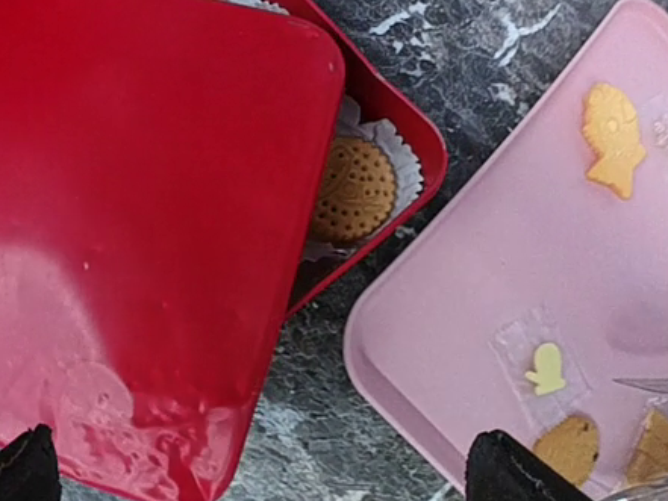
[request] After the wrist spins the camera half a turn around its viewing axis, where would the cookie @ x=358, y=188 be relative to the red lid: right or left?
[reply] Left
[request] Reading the image from its left edge, does the red lid come later than the cookie?
[reply] No
[request] Which border of the frame, left or right, lies furthest from the pink tray @ x=624, y=274?
[reply] Left
[request] Would the centre of the photo get closer to the pink tray @ x=624, y=274 if the pink tray @ x=624, y=274 were nudged slightly rightward?
[reply] No
